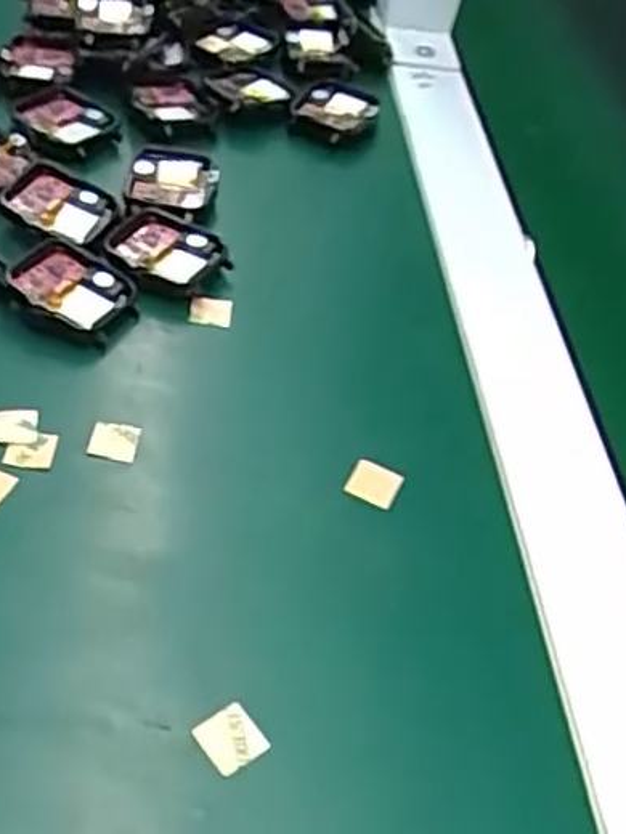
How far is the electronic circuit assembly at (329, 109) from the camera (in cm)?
46.4
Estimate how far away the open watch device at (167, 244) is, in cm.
37.8
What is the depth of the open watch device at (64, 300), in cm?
35.4
